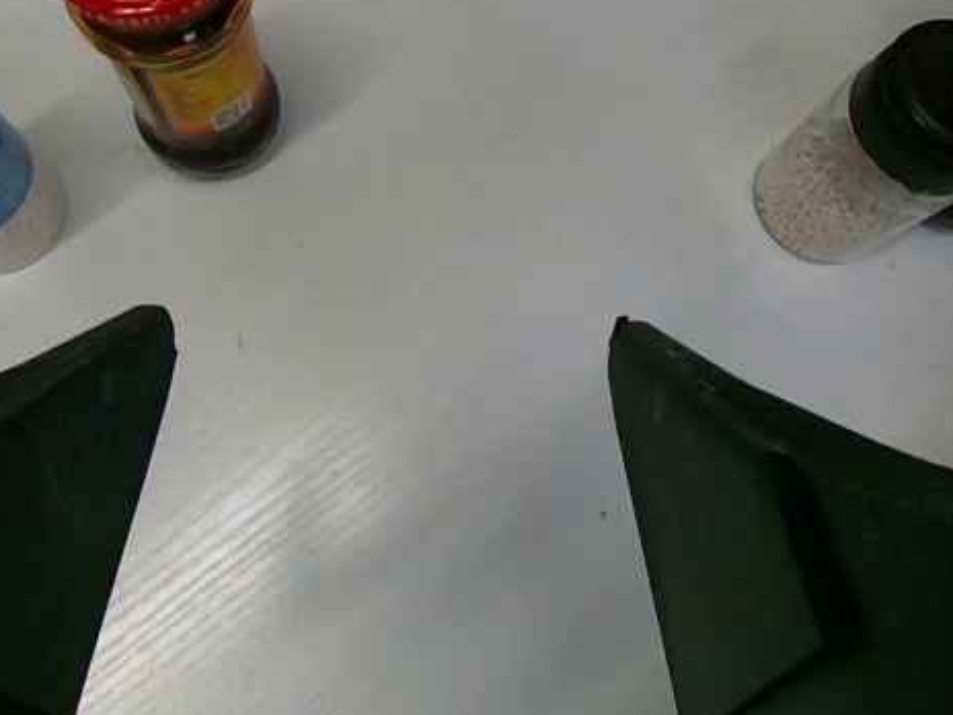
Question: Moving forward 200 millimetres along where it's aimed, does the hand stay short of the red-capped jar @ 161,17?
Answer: No

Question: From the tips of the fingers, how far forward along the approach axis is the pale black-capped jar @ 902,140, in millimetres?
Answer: Around 132 millimetres forward.

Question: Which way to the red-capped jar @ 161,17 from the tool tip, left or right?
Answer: Left!

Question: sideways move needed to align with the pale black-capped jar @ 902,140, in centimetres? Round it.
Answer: My estimate is 18 centimetres to the right.

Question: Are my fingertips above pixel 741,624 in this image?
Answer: Yes.

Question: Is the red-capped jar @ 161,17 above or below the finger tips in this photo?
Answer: The red-capped jar @ 161,17 appears above the finger tips in the photo.

